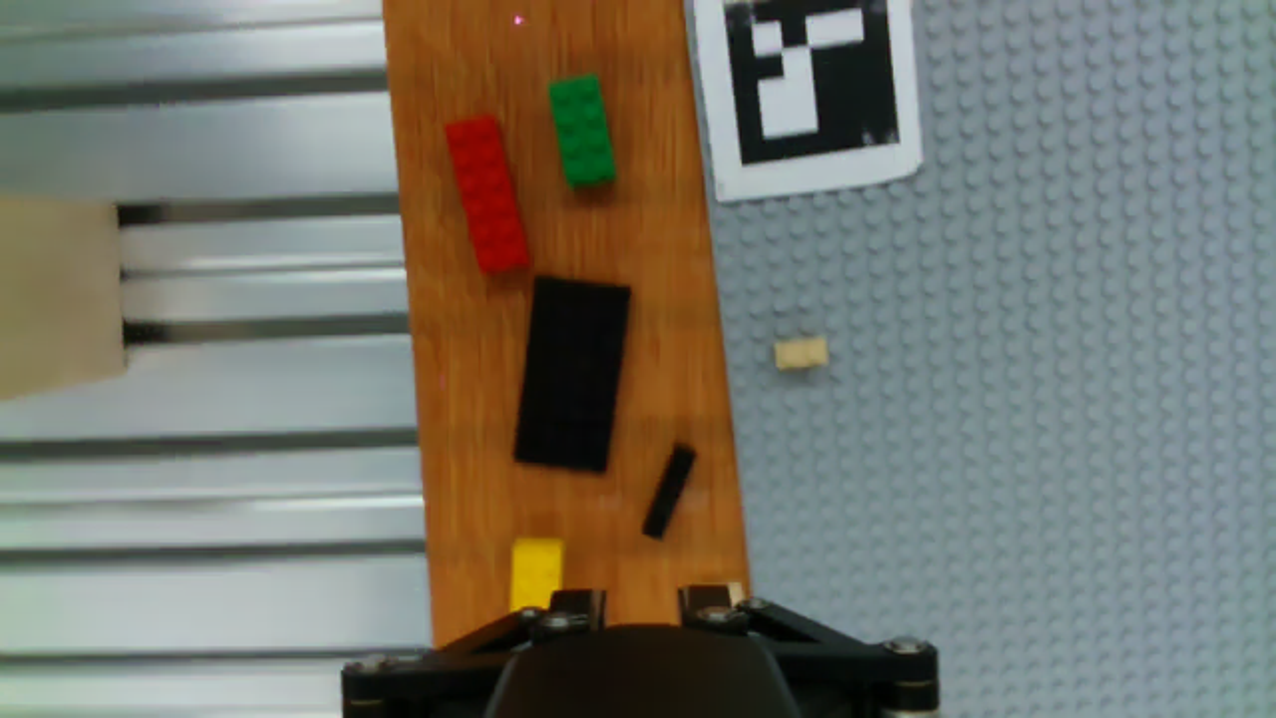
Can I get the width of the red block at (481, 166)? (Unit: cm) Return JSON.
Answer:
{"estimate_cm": 1.6}
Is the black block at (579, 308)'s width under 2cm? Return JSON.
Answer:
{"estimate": false}
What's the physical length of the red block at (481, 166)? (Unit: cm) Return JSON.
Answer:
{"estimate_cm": 4.8}
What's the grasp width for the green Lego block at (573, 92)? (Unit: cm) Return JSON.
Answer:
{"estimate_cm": 1.5}
